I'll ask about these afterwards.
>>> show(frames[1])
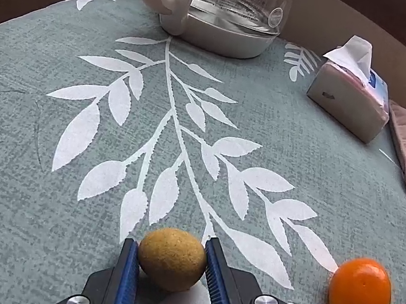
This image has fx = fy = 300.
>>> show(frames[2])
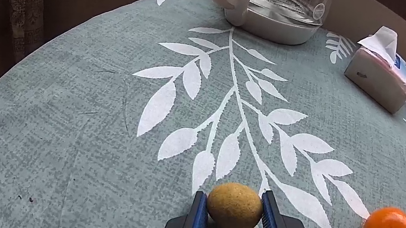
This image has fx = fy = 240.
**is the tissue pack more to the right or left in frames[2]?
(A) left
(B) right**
(B) right

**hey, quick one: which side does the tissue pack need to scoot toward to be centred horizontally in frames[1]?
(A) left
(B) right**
(A) left

